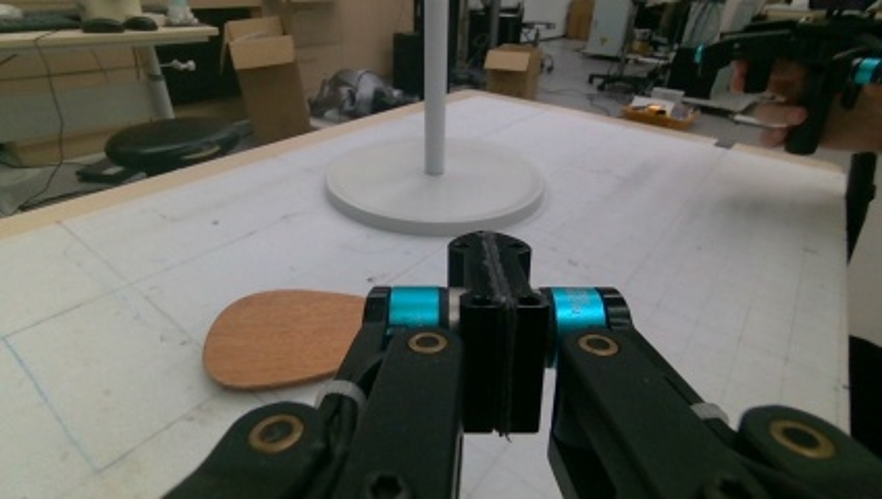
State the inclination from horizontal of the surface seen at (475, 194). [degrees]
roughly 1 deg
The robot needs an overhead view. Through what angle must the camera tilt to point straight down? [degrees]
roughly 58 deg
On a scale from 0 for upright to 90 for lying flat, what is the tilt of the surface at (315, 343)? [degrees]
roughly 89 deg
